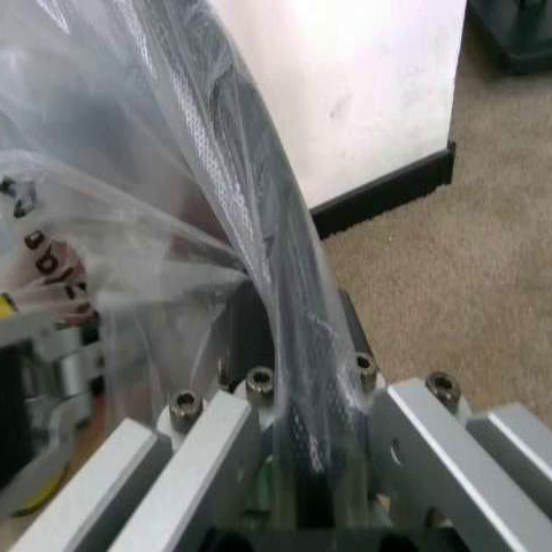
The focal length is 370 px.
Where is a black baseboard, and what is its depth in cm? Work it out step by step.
Position in the image: (411, 183)
Edge pixels: (381, 177), (395, 206)
Size in the image = sqrt((395 - 381)**2 + (206 - 177)**2) = 32 px
True size ~ 4.8 cm
Depth = focal length * true size / size in the image = 370 * 4.8 / 32 = 55.5 cm
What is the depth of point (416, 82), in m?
0.509
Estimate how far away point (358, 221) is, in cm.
59.3
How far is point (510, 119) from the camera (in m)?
0.655
